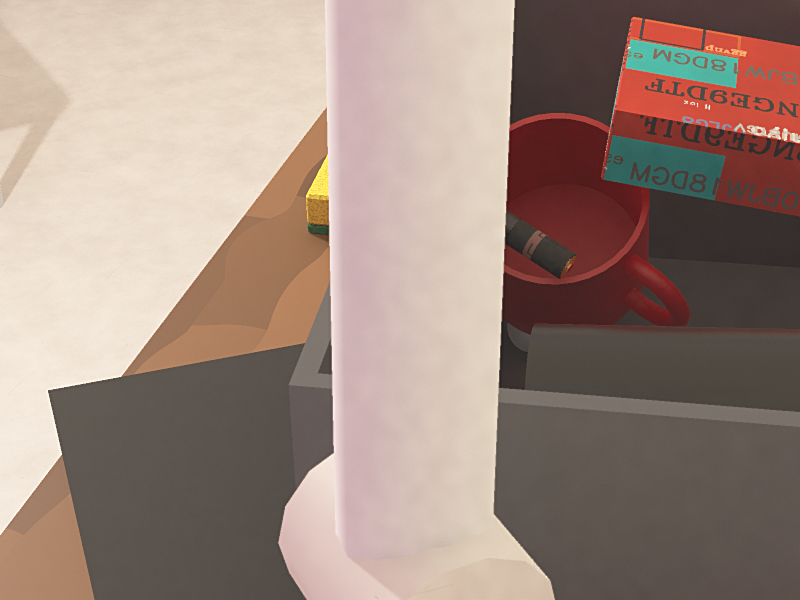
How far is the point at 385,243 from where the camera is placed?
439 millimetres

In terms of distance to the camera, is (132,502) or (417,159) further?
(132,502)

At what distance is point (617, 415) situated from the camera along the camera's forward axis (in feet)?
1.902

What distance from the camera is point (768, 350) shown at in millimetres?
654

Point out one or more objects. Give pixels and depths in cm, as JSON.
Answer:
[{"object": "mug", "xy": [582, 224], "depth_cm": 90.4}]

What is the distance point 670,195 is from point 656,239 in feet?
0.099

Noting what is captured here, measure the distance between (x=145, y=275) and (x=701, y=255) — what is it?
1.615 m

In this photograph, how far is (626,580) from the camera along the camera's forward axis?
0.618 m

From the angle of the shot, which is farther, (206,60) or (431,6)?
(206,60)

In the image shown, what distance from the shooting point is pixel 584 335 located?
67.3cm

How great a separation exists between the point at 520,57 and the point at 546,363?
32.1 cm

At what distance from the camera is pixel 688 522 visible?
59.9 cm

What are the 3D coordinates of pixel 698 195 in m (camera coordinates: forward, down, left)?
(0.794, -0.049, -0.140)

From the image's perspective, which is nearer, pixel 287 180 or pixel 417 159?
pixel 417 159

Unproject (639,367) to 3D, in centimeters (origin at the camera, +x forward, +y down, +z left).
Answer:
(65.6, 2.6, -9.3)

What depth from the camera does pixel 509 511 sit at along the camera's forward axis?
2.002 feet

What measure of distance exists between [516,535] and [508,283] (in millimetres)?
233

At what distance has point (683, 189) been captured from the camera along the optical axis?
2.605ft
